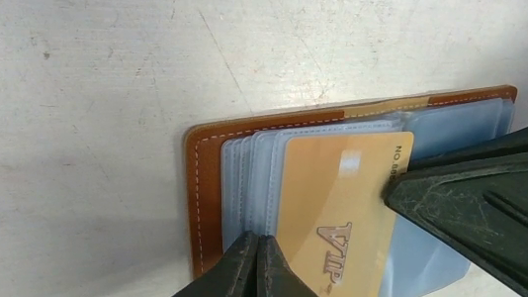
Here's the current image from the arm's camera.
If this photo were mirrored by mistake, on which side of the tan-gold credit card located at column 336, row 222 would the wallet appear, right or left? right
In pixel coordinates with the origin at the top-left and y increasing downward, which has the smaller y value: the wallet or the tan-gold credit card located at column 336, row 222? the wallet
If this photo were mirrored left-to-right, would the tan-gold credit card located at column 336, row 222 then appear to the left of the wallet? yes
